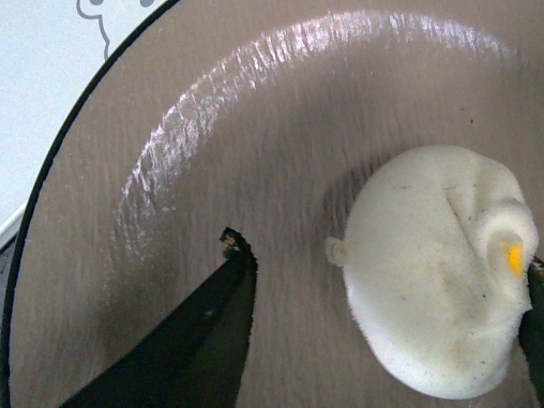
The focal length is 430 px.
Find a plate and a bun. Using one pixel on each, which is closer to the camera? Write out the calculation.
Plate: at (317, 79), depth ≈ 15.1 cm
Bun: at (439, 272), depth ≈ 8.8 cm
Depths: 8.8 < 15.1
Closer to the camera: bun
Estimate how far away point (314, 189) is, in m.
0.14
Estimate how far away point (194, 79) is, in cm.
15.5
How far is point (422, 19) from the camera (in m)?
0.14
